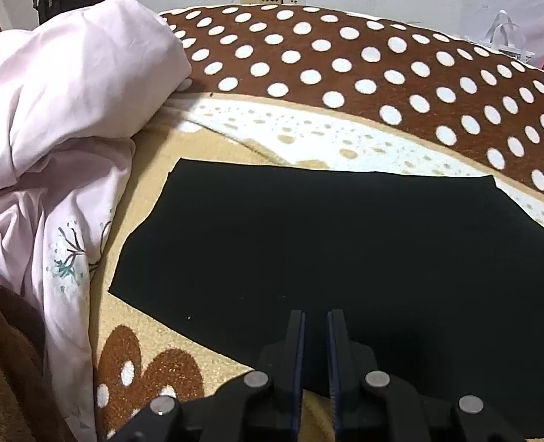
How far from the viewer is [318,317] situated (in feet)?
0.724

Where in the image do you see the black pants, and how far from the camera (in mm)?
(368, 257), 237 mm

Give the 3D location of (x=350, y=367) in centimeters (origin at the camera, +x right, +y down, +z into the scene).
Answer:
(2.2, 4.4, 8.1)

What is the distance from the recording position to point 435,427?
0.056 m

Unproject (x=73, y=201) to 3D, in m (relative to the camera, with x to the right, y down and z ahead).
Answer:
(-0.207, -0.023, 0.267)

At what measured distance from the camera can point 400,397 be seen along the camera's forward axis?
0.063 meters

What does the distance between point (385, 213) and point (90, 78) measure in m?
0.300

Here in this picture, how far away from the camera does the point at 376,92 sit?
0.322m

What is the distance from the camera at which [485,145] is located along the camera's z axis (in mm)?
278

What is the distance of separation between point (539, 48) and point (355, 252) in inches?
44.01

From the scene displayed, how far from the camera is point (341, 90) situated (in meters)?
0.331

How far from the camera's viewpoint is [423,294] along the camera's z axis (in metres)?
0.214

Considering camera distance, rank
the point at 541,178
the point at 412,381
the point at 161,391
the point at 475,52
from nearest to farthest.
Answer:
the point at 412,381, the point at 161,391, the point at 541,178, the point at 475,52

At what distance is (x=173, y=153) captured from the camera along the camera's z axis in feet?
1.088

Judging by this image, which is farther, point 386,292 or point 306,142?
point 306,142

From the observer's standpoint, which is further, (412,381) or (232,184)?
(232,184)

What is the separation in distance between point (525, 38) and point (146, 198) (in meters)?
1.186

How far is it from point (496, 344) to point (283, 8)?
522 mm
